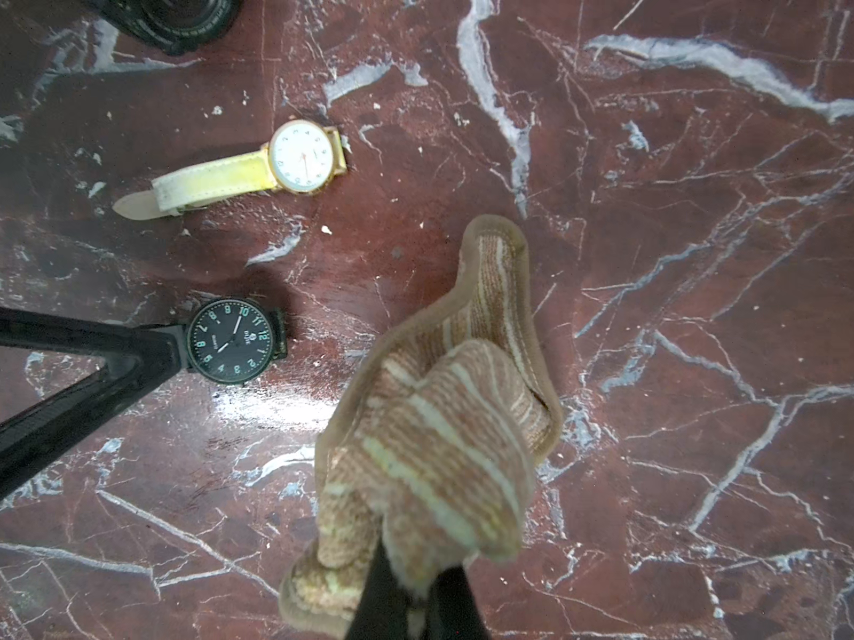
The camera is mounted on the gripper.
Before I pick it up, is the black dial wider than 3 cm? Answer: Yes
